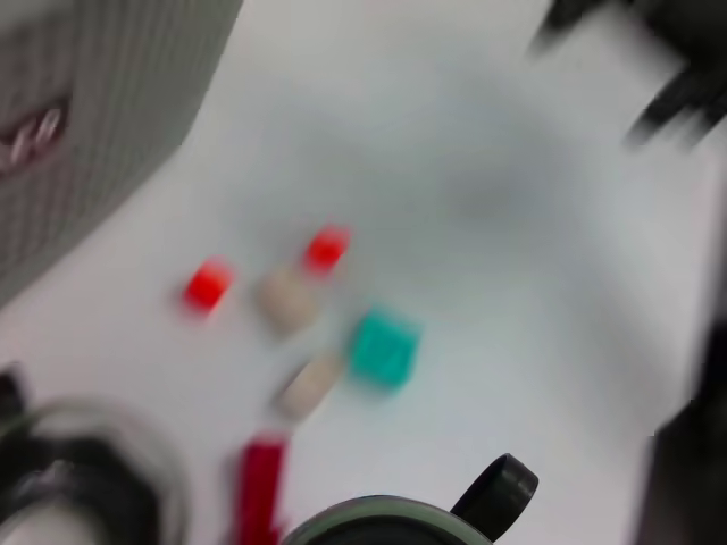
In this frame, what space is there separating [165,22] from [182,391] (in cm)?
14.6

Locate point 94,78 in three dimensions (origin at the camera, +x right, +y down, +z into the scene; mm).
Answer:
(-83, -63, 222)

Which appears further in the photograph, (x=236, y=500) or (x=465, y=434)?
(x=465, y=434)

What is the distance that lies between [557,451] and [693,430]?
10.8cm

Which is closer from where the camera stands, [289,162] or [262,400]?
[262,400]

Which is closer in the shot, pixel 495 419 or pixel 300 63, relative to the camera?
pixel 495 419

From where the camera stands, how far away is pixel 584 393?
1.288 feet

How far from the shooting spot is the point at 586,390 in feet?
1.296

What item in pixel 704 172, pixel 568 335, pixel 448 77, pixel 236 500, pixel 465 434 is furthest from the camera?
pixel 704 172

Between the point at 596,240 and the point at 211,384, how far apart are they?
11.38 inches

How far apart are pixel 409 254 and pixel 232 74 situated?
5.77 inches

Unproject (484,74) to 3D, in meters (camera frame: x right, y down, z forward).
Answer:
(0.093, -0.148, 0.507)

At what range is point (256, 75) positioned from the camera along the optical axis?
409 mm

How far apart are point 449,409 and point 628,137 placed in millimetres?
314

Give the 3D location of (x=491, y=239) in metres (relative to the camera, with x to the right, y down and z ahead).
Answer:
(0.082, -0.024, 0.425)

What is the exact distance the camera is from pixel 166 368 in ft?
0.969

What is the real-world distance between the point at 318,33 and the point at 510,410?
267mm

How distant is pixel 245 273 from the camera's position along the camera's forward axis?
0.337 metres

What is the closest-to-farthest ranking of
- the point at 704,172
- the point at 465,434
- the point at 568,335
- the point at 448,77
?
1. the point at 465,434
2. the point at 568,335
3. the point at 448,77
4. the point at 704,172

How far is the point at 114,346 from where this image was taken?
0.954ft

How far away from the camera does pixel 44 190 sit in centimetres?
23.8

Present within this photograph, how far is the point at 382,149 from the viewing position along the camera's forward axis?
1.391 feet

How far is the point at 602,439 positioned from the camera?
380 millimetres
